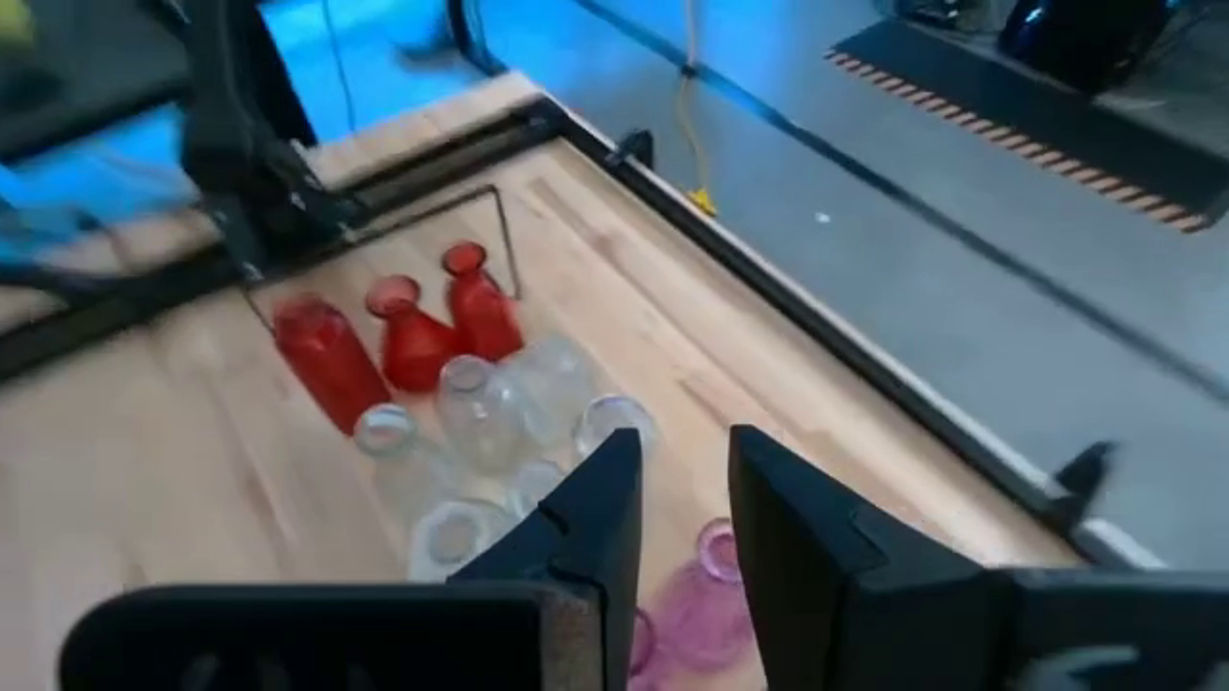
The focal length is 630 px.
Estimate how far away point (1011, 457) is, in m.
0.540
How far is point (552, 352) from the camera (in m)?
0.473
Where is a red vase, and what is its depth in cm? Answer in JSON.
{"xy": [481, 306], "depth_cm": 52.6}
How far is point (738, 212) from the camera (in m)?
2.045
